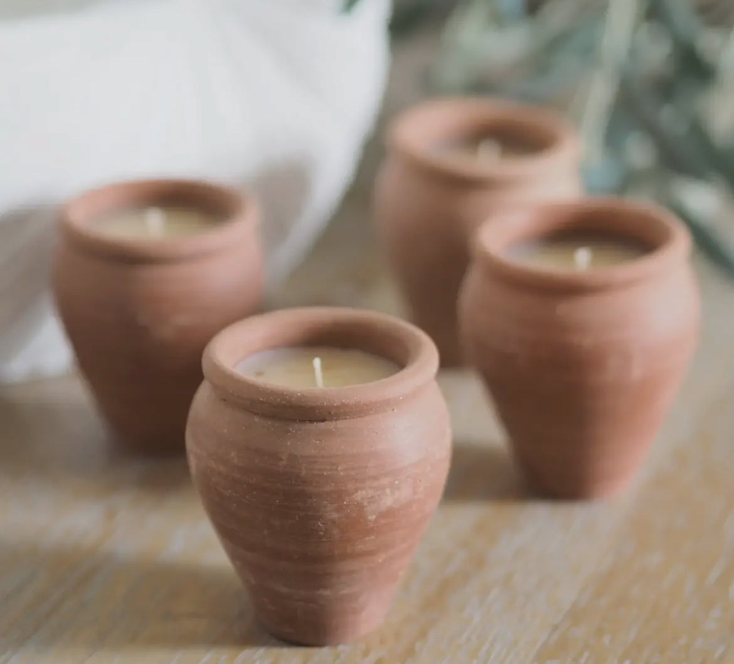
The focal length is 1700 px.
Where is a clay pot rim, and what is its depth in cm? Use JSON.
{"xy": [319, 333], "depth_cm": 48.0}
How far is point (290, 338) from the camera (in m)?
0.480
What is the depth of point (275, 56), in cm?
59.7
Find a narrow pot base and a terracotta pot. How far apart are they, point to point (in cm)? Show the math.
Narrow pot base: pixel (320, 629), depth ≈ 46.0 cm
Terracotta pot: pixel (322, 469), depth ≈ 43.1 cm
Difference across the image ≈ 4.6 cm
Depth difference = 46.0 - 43.1 = 2.9 cm
Straight-line distance = √(difference across the image² + depth difference²) = √(4.6² + 2.9²) = 5.4 cm
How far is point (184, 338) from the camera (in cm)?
52.1
